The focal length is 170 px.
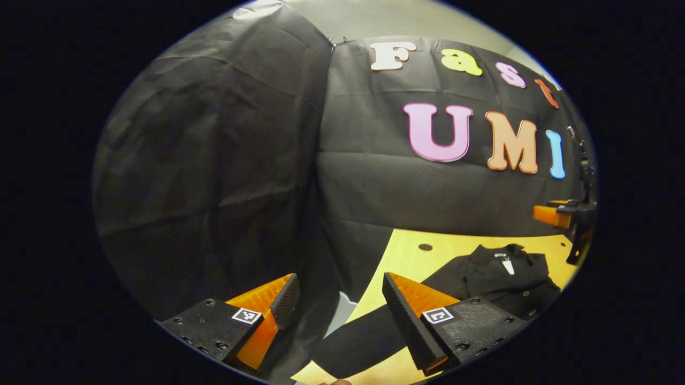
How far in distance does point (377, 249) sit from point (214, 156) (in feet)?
2.61

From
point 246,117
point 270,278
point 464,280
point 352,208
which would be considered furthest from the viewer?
point 352,208

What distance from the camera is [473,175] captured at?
55.8 centimetres

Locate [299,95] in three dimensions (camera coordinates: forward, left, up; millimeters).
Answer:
(560, 172, 453)

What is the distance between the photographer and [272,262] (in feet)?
1.47

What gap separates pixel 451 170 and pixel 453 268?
454mm

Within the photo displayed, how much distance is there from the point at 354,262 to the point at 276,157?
0.73 m

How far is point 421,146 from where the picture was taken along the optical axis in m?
0.64

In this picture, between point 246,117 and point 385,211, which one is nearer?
point 246,117

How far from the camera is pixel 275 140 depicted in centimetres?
47.9

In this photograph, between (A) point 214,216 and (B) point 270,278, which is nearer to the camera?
(A) point 214,216

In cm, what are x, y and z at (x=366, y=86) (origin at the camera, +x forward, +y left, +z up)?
(71.9, -12.6, 64.7)

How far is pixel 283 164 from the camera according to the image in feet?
1.73

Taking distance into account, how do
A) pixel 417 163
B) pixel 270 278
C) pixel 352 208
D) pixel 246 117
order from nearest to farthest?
pixel 246 117 → pixel 270 278 → pixel 417 163 → pixel 352 208

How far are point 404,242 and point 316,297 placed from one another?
1.896ft

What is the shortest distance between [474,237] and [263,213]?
0.80 m

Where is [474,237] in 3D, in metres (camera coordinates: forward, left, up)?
(0.537, -0.559, -0.207)

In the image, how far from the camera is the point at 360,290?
0.92 meters

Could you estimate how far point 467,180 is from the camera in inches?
22.58

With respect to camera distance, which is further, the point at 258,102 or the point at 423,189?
the point at 423,189

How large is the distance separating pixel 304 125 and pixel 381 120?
0.36 meters

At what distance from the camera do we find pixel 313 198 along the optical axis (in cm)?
84.2

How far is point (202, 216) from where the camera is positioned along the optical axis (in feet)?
0.83
